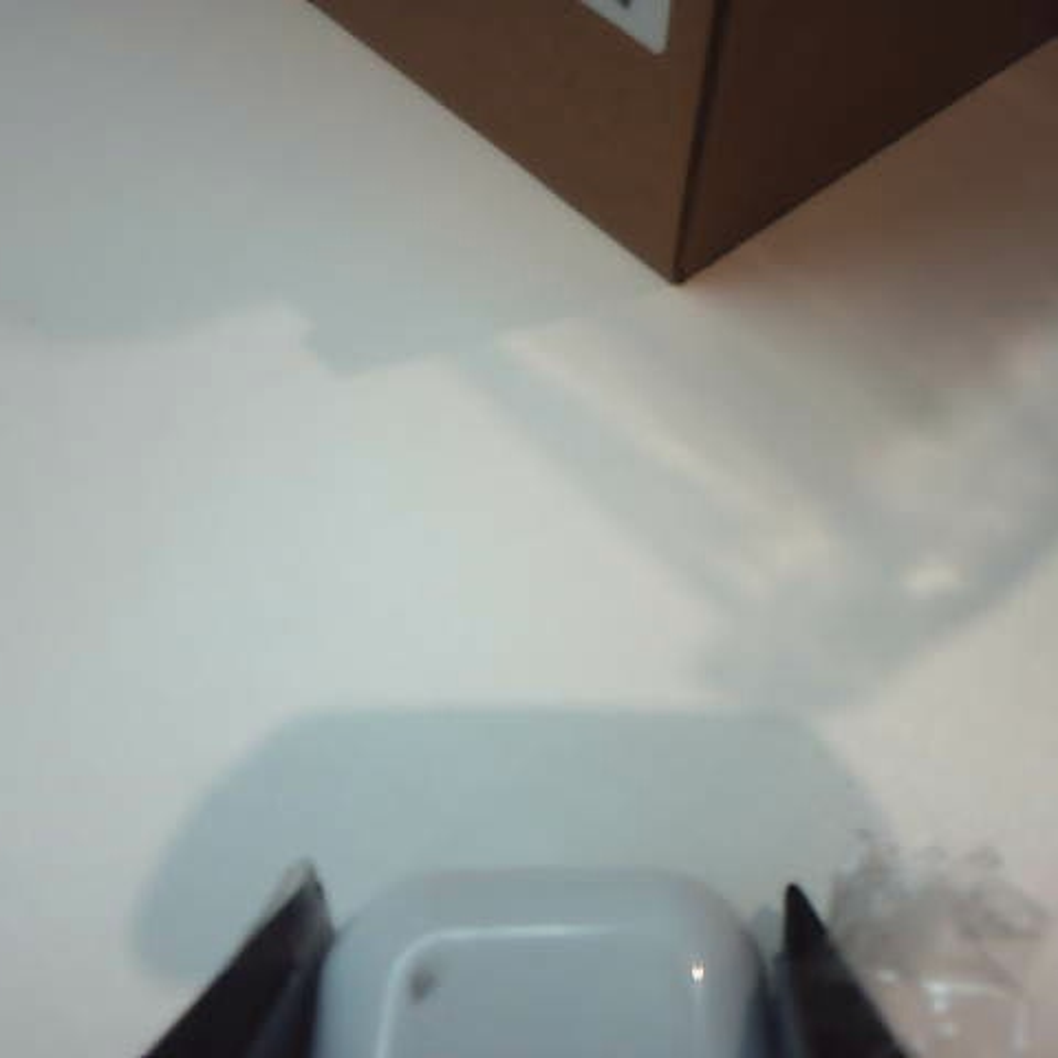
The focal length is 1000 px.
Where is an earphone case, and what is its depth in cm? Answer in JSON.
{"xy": [541, 966], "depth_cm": 8.9}
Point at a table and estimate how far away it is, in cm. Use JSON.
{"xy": [325, 549], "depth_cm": 13.1}
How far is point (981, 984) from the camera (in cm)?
11.6
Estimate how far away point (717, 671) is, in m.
0.130
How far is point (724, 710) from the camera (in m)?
0.127
